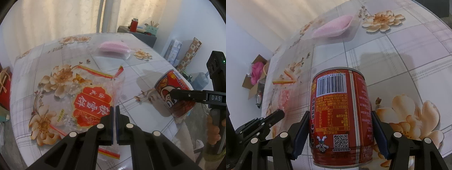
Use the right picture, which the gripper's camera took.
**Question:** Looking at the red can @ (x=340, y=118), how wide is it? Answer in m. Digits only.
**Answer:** 0.057

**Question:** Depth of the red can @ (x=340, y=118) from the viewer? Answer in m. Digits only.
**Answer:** 0.085

